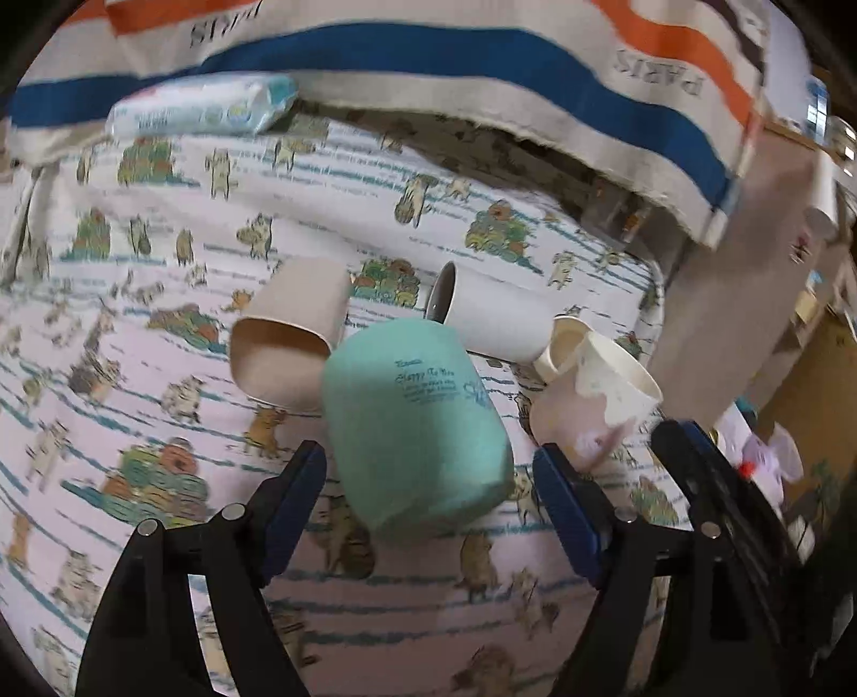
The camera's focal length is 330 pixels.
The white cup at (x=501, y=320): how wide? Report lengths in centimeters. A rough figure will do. 7 centimeters.
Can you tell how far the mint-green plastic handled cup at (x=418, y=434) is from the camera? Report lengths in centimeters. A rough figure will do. 12 centimeters.
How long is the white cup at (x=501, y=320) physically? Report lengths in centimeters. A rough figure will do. 13 centimeters.
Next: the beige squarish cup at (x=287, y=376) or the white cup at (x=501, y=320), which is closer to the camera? The beige squarish cup.
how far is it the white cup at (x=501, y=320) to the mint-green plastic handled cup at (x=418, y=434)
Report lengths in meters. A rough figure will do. 0.19 meters.
